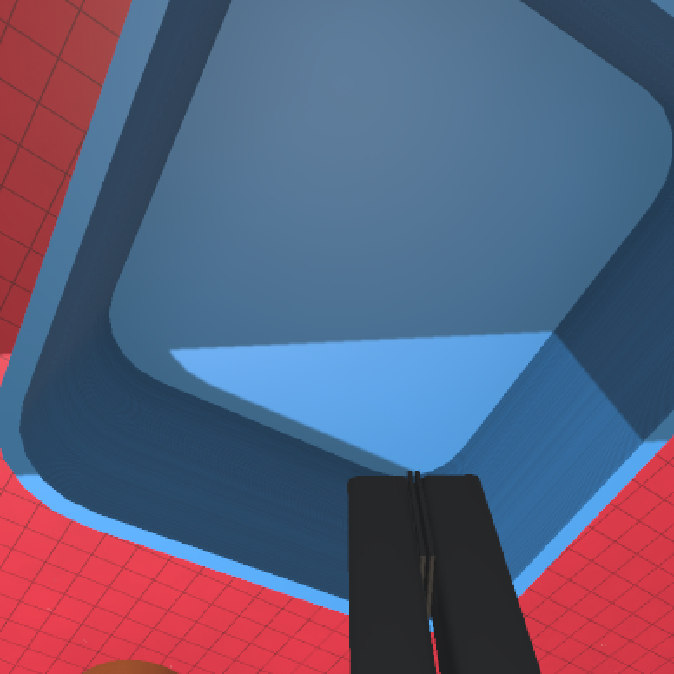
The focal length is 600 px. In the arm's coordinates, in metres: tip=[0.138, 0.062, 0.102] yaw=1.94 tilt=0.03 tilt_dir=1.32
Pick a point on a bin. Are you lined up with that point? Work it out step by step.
Bin: at (410, 238)
Going straight down, the gripper lands at: (367, 250)
Error right in the image ≈ 0.018 m
Error up in the image ≈ 0.005 m
Image right, in the arm's axes = (cos(yaw), sin(yaw)) = (cos(1.94), sin(1.94)) = (-0.361, 0.933)
Image up, in the arm's axes = (-sin(yaw), cos(yaw)) = (-0.933, -0.361)
Move = error right · image right + error up · image up = 0.018 · (-0.361, 0.933) + 0.005 · (-0.933, -0.361) = (-0.011, 0.015) m
Goal = tip + move = (0.138, 0.062) + (-0.011, 0.015) = (0.127, 0.077) m
Distance to move = √((-0.011)² + 0.015²) = 0.019 m
Lined up (within 0.02 m)? 0.019 < 0.02, so yes
